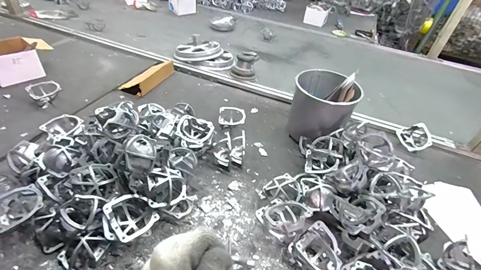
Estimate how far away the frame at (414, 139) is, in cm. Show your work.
Opposite edges: (400, 142), (430, 133)
True size ≈ 10.1 cm
Apparent size = √((430 - 400)² + (142 - 133)²) = 31 px
Focal length ≈ 260 px
Distance = focal length × true size / apparent size = 260 × 10.1 / 31 = 84.7 cm
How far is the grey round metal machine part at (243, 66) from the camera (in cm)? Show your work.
Opposite edges: (228, 73), (255, 73)
True size ≈ 10.9 cm
Apparent size = 255 - 228 = 27 px
Distance = focal length × true size / apparent size = 260 × 10.9 / 27 = 105.0 cm
